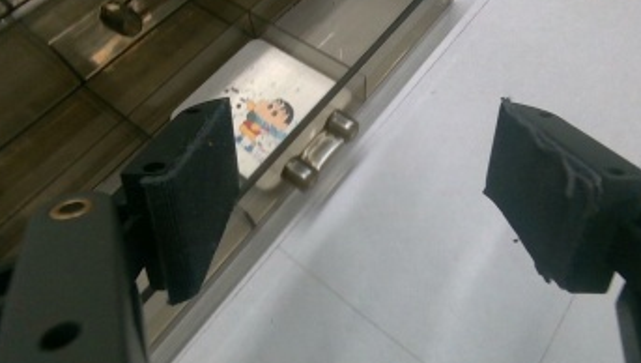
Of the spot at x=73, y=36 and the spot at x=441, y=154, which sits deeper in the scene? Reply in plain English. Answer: Between the spot at x=73, y=36 and the spot at x=441, y=154, the object deeper in the scene is the spot at x=441, y=154.
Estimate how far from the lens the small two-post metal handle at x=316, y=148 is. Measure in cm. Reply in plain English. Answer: In camera coordinates, the small two-post metal handle at x=316, y=148 has a depth of 15.2 cm.
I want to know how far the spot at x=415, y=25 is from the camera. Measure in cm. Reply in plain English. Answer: Along the camera's viewing axis, the spot at x=415, y=25 is 19.1 cm out.
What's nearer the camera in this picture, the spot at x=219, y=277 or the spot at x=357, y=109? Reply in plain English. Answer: Between the spot at x=219, y=277 and the spot at x=357, y=109, the one closer to the camera is the spot at x=219, y=277.
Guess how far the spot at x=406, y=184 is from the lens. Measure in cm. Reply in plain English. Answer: By my estimate, the spot at x=406, y=184 is 15.8 cm from the camera.
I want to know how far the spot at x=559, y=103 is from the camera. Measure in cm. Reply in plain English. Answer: The distance between the lens and the spot at x=559, y=103 is 16.6 cm.
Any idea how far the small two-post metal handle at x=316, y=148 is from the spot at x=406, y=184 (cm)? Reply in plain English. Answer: The distance of the small two-post metal handle at x=316, y=148 from the spot at x=406, y=184 is about 3.8 cm.
